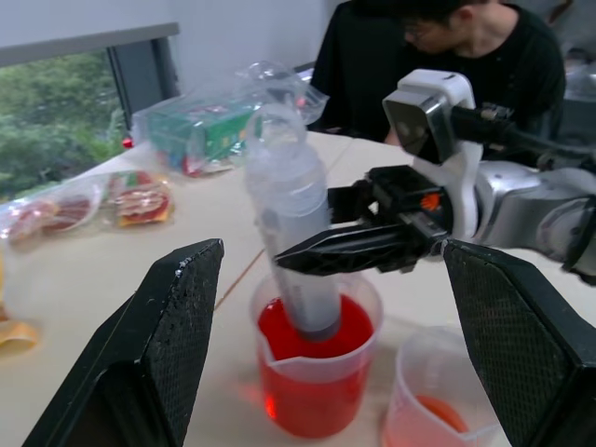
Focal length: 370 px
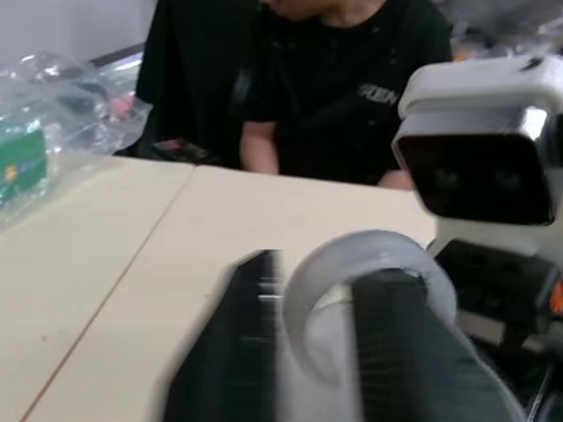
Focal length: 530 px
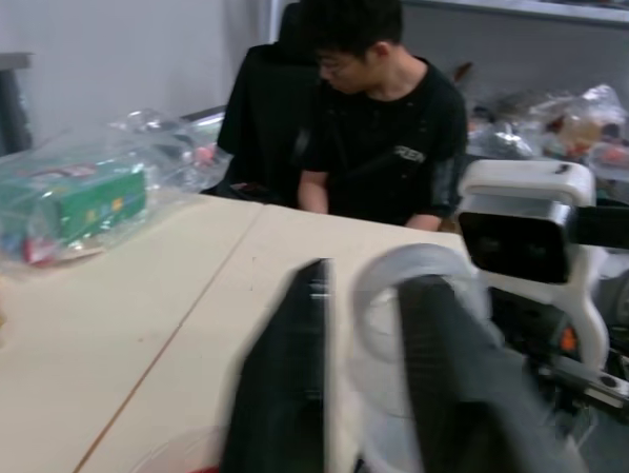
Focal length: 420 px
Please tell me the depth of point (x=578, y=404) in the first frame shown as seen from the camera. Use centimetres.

Around 5.8 cm.

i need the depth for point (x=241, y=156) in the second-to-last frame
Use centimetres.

Around 102.3 cm.

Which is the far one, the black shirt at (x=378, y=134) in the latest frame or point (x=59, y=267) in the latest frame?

The black shirt at (x=378, y=134) in the latest frame.

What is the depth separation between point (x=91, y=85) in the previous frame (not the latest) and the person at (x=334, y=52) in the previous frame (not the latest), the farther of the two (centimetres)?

Around 24.5 cm.

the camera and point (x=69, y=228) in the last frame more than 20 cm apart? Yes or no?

Yes.

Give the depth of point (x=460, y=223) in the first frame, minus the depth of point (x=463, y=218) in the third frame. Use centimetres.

5.2 cm.

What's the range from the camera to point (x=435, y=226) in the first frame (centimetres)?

Around 19.9 cm.

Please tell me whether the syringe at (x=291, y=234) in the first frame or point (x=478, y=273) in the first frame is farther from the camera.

The syringe at (x=291, y=234) in the first frame.

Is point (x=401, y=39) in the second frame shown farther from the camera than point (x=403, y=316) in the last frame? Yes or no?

Yes.

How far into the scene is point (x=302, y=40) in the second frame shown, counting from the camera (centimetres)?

Around 92.4 cm.

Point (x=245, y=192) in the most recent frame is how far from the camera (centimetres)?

Around 100.4 cm.

